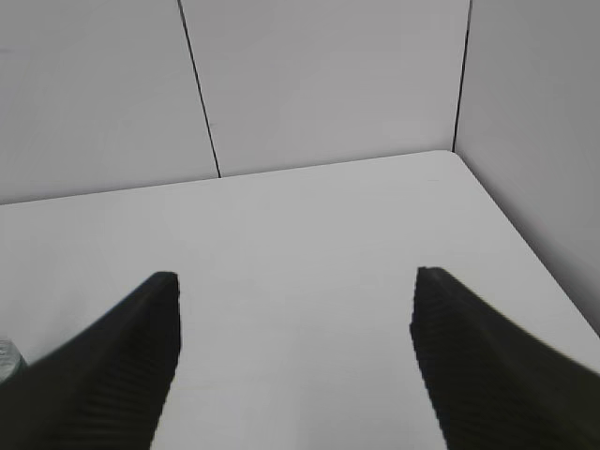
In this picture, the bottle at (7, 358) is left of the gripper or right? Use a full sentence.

With the gripper as reference, the bottle at (7, 358) sits to the left.

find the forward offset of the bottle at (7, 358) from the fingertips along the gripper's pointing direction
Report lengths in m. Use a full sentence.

Measured along the approach axis, the fingertips are short of the bottle at (7, 358) by 0.197m.

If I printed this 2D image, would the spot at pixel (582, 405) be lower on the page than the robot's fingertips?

Yes.

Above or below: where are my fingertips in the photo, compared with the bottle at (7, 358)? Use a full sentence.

In the photo, the fingertips are above the bottle at (7, 358).

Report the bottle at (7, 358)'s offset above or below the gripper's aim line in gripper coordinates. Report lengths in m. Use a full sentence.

The up/down offset of the bottle at (7, 358) from the tool axis, in the tool frame, is 0.192m down.

